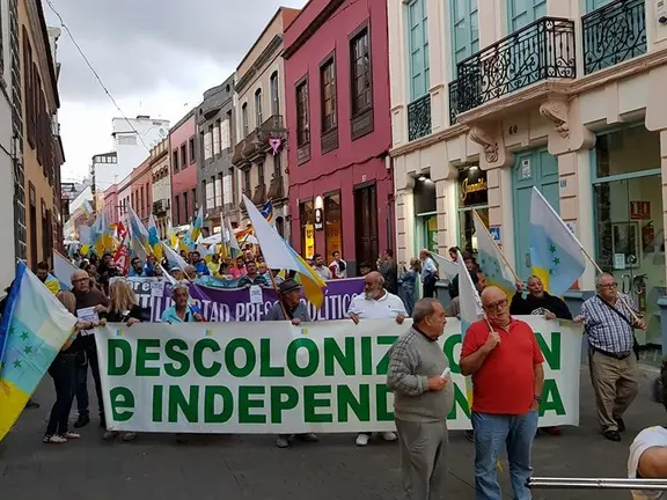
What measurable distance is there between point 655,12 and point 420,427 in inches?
307

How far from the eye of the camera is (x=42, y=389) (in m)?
10.6

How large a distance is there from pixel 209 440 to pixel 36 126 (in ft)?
48.1

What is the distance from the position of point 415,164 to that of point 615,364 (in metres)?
11.3

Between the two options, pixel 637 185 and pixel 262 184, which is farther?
pixel 262 184

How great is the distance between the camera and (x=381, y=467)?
6528 millimetres

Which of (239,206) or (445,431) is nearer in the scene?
(445,431)

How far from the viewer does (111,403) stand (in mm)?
7469

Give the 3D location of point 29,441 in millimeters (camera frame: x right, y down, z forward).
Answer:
(-3108, 1960, 7673)

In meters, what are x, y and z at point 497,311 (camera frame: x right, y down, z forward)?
(1.11, 0.42, 5.03)

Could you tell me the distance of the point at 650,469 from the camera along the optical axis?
2031 millimetres

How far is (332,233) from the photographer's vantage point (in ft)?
81.0

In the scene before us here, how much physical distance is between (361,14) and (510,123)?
28.4 feet

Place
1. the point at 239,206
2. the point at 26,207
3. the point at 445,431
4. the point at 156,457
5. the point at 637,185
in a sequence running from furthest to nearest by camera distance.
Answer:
the point at 239,206 > the point at 26,207 > the point at 637,185 > the point at 156,457 > the point at 445,431

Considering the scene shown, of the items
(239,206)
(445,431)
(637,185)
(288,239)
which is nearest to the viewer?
(445,431)

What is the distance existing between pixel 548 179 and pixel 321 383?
740 cm

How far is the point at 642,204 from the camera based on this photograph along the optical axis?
1116 centimetres

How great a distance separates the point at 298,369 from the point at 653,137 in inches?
262

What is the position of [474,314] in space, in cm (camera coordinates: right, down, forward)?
(105, 48, 556)

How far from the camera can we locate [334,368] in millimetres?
7271

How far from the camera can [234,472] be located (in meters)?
6.50

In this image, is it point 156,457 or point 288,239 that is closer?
point 156,457

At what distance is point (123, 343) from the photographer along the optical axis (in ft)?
24.7
